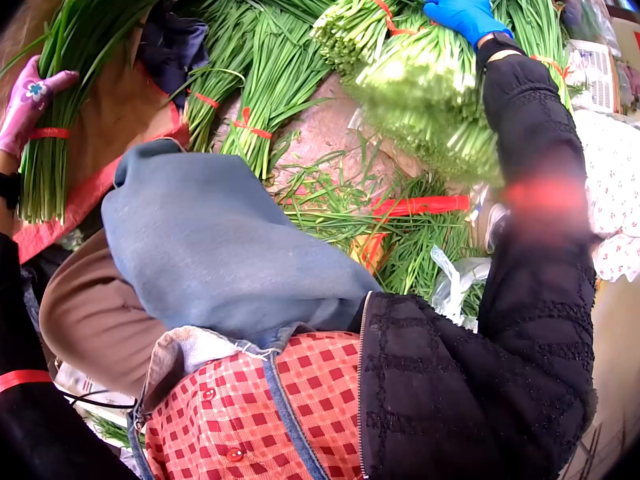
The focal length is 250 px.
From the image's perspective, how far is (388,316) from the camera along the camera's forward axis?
0.169 m

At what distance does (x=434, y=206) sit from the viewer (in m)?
0.664

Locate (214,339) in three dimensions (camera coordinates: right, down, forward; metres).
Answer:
(-0.079, 0.076, 0.162)

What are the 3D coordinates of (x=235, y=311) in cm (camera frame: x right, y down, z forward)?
(-6.9, 5.9, 18.6)

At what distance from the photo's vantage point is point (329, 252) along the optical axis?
243 mm

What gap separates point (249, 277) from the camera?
0.574 feet

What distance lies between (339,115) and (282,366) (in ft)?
1.704

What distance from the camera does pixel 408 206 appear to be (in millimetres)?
635

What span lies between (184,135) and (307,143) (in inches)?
11.18

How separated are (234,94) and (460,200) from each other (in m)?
0.698

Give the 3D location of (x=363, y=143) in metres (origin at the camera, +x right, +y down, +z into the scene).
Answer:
(0.104, -0.230, 0.550)

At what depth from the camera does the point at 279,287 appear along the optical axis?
0.191 m

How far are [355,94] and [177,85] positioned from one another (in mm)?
366

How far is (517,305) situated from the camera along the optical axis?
11.1 cm

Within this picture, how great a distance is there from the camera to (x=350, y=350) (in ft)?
0.551

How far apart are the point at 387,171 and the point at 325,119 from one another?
21.4 cm

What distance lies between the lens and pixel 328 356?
169 mm
